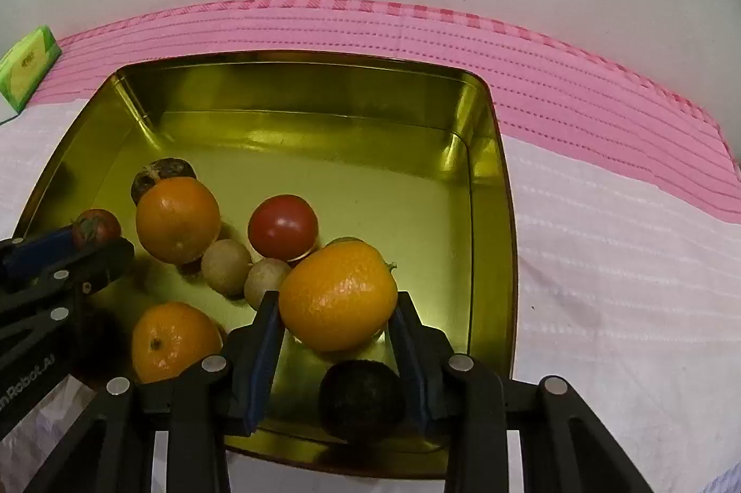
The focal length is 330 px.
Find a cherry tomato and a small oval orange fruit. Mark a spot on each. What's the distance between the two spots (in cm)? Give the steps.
Cherry tomato: at (282, 226), depth ~ 13.5 cm
Small oval orange fruit: at (339, 296), depth ~ 9.8 cm
Difference across the image ~ 3.0 cm
Depth difference = 13.5 - 9.8 = 3.7 cm
Distance = sqrt(difference across the image**2 + depth difference**2) = sqrt(3.0**2 + 3.7**2) = 4.8 cm
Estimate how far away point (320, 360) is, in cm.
13.3
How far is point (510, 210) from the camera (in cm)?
10.7
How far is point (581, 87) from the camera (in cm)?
20.9
